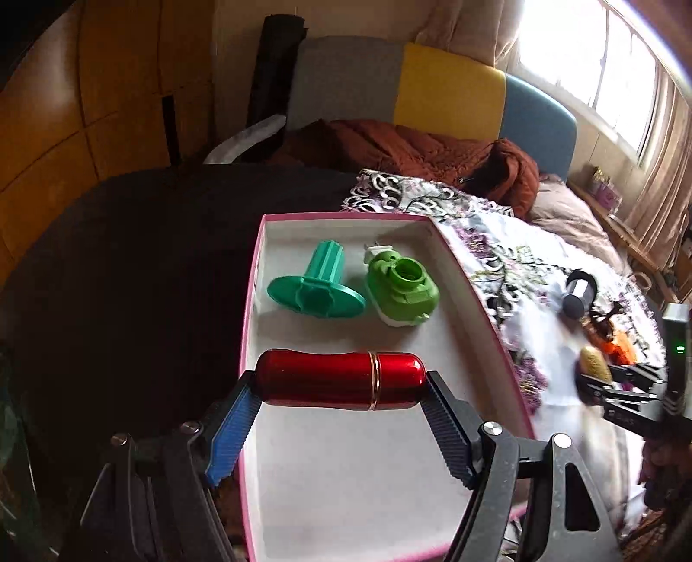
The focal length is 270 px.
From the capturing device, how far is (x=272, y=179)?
0.39 metres

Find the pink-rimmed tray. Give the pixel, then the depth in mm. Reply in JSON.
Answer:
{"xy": [251, 303], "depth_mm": 196}

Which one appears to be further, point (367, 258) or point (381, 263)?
point (367, 258)

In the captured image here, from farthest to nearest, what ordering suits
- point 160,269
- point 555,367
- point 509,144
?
point 509,144 → point 160,269 → point 555,367

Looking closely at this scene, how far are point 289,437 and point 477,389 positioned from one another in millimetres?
148

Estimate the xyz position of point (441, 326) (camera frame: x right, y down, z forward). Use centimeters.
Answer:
(9.0, 2.1, 22.4)

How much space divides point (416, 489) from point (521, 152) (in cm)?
87.8

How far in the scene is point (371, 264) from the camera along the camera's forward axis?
0.735 ft

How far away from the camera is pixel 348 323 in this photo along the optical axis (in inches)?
8.59

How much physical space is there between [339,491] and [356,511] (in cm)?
1.8

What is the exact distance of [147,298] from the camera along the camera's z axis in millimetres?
222

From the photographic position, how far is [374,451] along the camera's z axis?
155mm

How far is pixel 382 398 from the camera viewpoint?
0.342 ft

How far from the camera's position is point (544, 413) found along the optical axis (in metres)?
0.17

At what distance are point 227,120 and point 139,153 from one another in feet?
1.85

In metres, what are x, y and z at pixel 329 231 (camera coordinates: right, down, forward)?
(-0.011, -0.075, 0.277)

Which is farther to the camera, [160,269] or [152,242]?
[152,242]

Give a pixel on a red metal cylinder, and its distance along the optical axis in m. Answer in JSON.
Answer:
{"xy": [339, 380], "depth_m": 0.104}

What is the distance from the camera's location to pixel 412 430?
165mm
